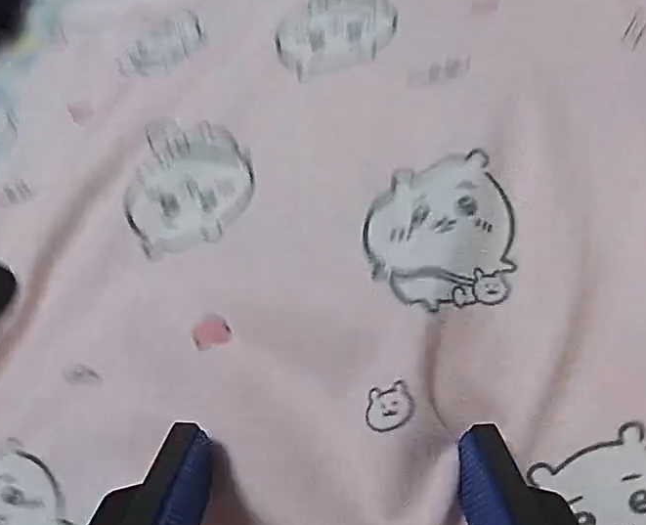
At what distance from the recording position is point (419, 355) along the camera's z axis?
0.417 ft

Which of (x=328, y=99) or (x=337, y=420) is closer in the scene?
(x=337, y=420)

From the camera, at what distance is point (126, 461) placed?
134 millimetres

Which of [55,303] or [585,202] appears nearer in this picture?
[585,202]

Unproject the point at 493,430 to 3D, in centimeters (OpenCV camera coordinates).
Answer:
(3.2, 3.2, 10.8)

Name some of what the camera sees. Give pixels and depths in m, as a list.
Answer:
- pink pajama garment (528,254): 0.132 m

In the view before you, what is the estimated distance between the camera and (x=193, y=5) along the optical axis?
0.256 meters

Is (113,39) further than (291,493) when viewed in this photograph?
Yes

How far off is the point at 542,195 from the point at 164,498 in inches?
4.25

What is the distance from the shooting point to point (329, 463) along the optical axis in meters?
0.120

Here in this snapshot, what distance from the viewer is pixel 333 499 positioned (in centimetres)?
11.5

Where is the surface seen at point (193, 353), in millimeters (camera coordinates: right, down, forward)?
(-32, 22, 146)

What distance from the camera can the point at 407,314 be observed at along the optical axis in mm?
133

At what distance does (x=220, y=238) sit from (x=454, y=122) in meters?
0.072

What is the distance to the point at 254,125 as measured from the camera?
18.4 cm

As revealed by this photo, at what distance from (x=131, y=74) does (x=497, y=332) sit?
0.600 ft

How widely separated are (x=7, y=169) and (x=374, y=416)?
194 millimetres

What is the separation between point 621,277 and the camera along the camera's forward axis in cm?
12.2
